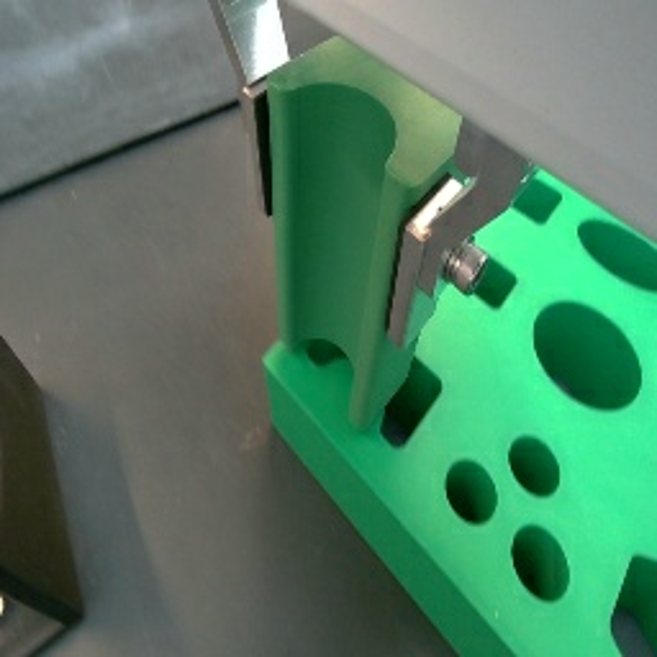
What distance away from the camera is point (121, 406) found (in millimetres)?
247

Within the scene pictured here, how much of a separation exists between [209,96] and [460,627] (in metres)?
0.40

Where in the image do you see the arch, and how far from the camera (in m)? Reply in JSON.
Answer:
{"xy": [342, 252], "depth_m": 0.166}

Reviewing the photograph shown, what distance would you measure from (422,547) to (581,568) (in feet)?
0.20

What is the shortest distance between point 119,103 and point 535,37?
39.8 cm

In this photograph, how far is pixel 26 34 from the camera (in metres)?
0.34

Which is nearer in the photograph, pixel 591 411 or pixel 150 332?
pixel 591 411

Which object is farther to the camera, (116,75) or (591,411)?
(116,75)

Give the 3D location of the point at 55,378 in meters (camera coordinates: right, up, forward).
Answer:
(-0.172, -0.024, 0.256)

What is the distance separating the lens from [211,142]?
38.4 cm

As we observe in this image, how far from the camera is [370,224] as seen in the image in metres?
0.15

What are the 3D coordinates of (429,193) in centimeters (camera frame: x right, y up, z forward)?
(3.1, 2.9, 11.4)

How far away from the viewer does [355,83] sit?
0.13 metres

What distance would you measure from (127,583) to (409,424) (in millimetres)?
161

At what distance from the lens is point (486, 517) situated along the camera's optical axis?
178 millimetres

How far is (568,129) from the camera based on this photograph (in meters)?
0.06

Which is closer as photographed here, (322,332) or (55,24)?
(322,332)

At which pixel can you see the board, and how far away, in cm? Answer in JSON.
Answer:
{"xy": [501, 488], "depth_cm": 17.1}

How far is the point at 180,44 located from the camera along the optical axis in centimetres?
38.9
